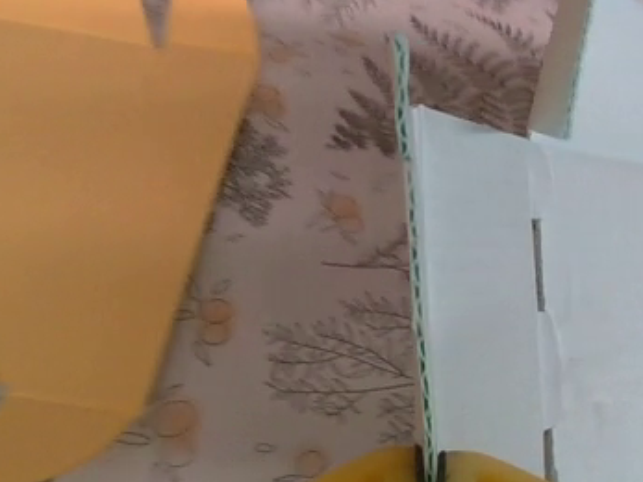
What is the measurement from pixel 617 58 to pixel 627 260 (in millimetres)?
50

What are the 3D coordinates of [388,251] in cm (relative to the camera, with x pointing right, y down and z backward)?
(2.5, 0.4, -26.3)

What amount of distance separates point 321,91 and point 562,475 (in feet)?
0.633

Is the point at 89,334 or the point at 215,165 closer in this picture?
the point at 89,334

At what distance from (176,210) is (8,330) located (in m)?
0.062

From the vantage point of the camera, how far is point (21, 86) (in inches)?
10.90

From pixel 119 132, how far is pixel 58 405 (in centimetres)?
10.0

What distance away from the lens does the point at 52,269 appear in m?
0.237

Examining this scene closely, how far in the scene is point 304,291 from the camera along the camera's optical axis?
0.251m

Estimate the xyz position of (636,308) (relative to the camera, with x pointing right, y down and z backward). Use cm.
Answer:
(8.0, 1.7, -17.6)

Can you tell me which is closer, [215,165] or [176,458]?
[176,458]

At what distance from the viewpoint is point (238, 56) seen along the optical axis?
0.288 m

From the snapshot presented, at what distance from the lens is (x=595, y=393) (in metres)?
0.162

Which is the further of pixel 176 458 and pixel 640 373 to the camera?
pixel 176 458

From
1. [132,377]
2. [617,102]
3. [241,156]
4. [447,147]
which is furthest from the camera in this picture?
[241,156]

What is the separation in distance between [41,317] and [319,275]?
88mm

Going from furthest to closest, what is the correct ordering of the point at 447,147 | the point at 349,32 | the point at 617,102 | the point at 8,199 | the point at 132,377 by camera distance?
the point at 349,32
the point at 8,199
the point at 132,377
the point at 617,102
the point at 447,147

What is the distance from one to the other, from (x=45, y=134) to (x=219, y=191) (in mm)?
63

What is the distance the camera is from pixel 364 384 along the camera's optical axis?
236mm

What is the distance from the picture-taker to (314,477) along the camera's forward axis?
0.220 m

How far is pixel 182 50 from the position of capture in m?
0.289

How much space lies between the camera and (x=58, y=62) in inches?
11.18

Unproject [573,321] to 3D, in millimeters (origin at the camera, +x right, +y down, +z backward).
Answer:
(57, 18, -158)
